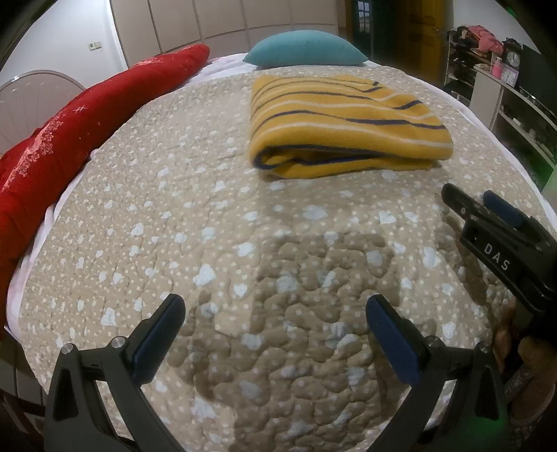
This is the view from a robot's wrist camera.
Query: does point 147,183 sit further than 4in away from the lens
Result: Yes
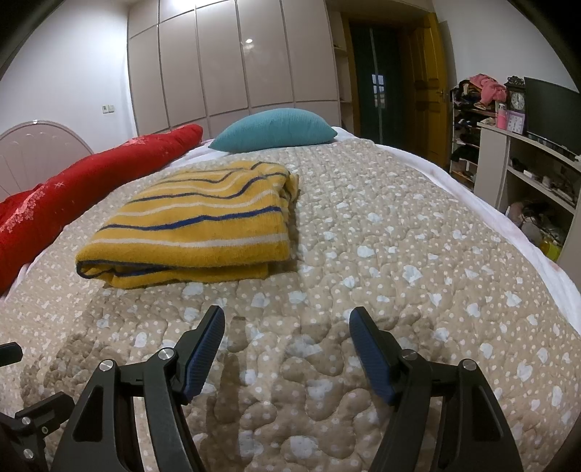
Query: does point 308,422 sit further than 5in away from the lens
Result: No
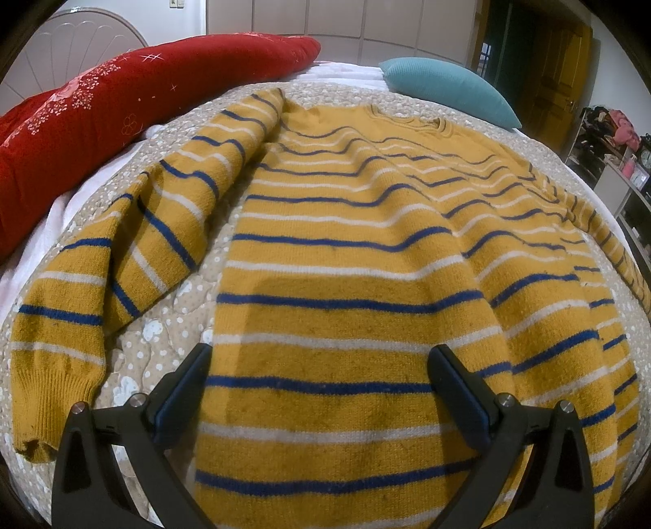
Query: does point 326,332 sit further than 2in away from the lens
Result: Yes
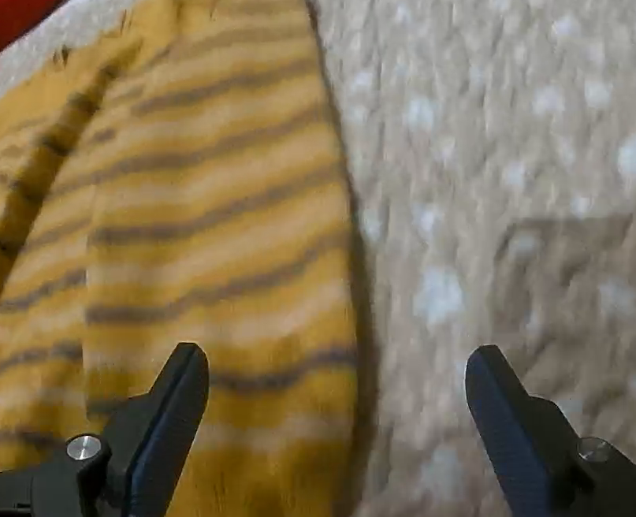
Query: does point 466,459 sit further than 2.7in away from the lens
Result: Yes
